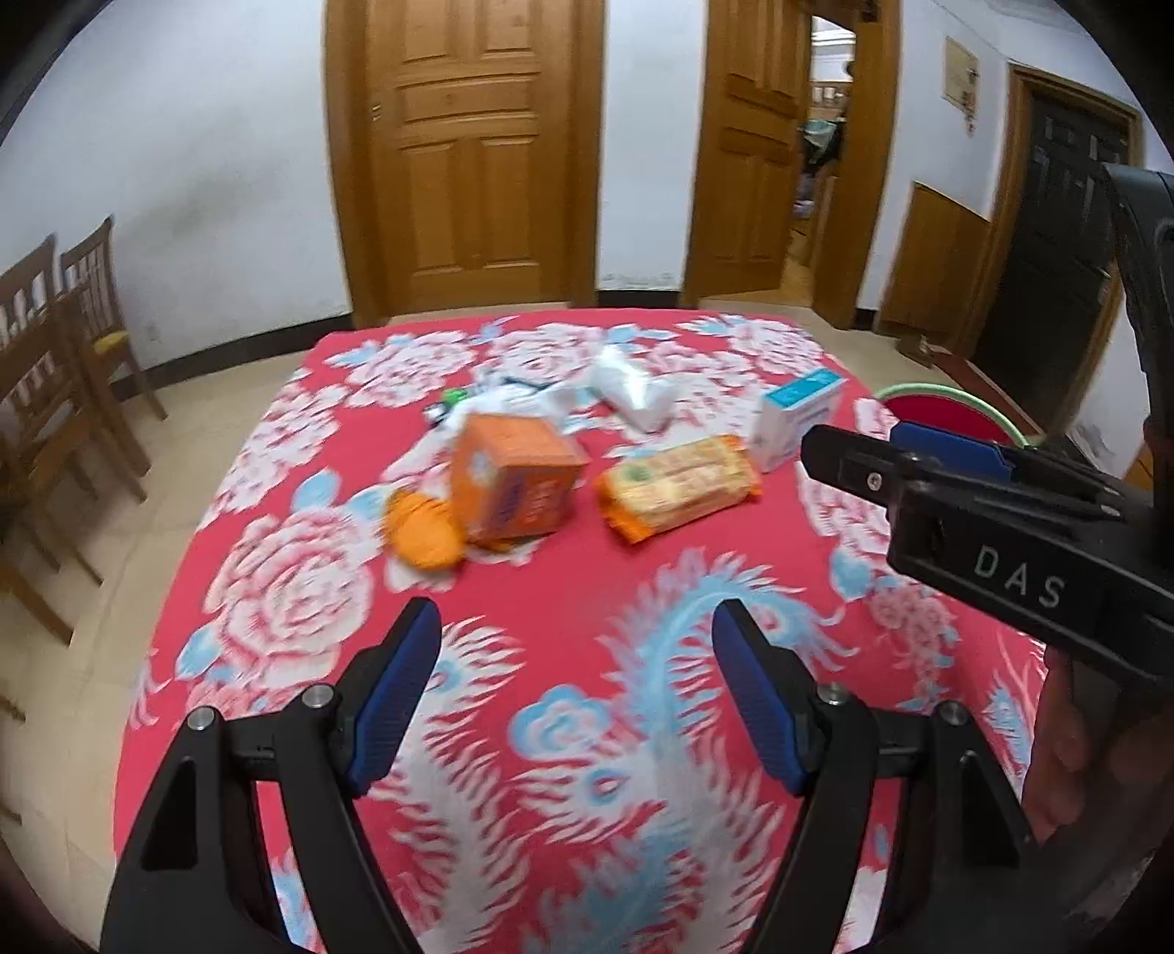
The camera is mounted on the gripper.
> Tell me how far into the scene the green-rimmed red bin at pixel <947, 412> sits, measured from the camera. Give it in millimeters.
414
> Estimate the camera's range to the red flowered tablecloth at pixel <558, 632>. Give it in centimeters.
19.0
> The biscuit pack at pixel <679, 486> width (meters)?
0.043
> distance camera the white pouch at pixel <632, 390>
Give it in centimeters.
29.1
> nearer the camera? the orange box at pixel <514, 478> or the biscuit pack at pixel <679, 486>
orange box
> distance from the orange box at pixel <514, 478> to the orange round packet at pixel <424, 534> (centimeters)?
5.2
